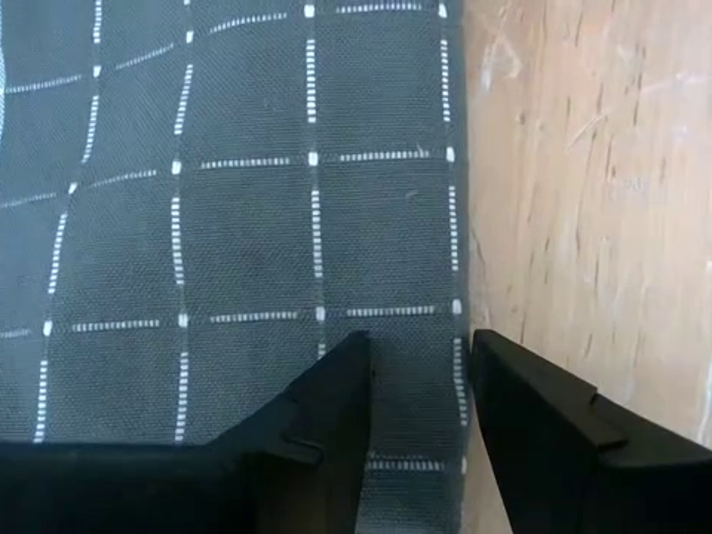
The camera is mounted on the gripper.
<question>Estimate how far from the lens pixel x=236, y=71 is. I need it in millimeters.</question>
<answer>about 120 mm</answer>
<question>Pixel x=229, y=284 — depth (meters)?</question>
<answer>about 0.110 m</answer>
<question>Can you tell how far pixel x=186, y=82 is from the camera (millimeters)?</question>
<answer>about 123 mm</answer>
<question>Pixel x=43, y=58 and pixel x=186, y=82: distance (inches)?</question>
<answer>about 2.0 in</answer>
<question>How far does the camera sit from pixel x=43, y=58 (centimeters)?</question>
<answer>about 13.8 cm</answer>
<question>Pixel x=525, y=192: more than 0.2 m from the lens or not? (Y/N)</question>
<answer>N</answer>
